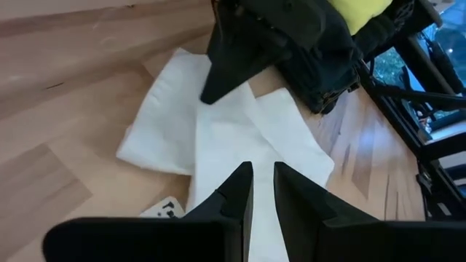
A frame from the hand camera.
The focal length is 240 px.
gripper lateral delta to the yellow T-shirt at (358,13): 154 millimeters right
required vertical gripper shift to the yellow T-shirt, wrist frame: 100 millimeters up
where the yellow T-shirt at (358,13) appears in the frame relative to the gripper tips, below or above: above
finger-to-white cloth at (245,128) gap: 131 millimeters
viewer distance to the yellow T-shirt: 312 millimeters
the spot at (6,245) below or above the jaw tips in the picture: below
